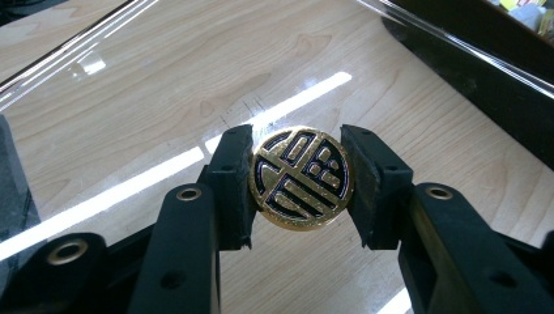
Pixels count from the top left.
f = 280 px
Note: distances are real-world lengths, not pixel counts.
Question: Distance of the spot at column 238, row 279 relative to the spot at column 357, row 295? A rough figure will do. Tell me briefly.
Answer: Estimated: 7 centimetres.

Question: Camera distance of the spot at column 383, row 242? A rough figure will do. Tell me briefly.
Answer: Depth: 8 centimetres.

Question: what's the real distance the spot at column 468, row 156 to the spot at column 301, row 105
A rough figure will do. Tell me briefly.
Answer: Around 12 centimetres, point to point.

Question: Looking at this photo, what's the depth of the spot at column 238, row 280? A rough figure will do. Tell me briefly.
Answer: Somewhere near 16 centimetres.

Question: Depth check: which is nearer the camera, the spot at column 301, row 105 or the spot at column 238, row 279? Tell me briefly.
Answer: the spot at column 238, row 279

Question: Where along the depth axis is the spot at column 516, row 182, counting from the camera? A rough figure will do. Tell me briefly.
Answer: Roughly 19 centimetres from the viewpoint.

